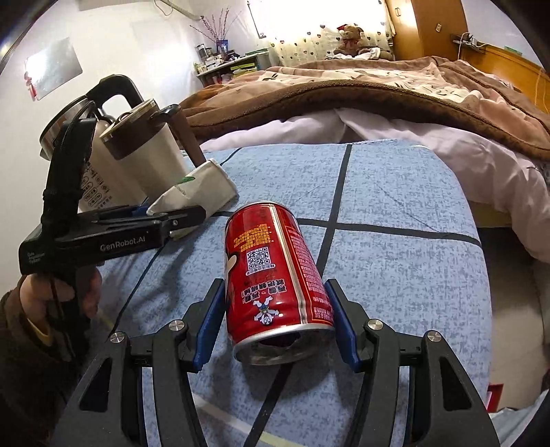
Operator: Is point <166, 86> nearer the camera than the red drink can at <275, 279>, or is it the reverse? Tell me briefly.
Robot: Closer: the red drink can at <275, 279>
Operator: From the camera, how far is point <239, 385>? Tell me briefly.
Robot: 100 mm.
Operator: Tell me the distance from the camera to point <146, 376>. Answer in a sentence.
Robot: It's about 111 mm away.
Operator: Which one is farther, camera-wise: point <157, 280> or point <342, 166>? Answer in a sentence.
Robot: Point <342, 166> is further away.
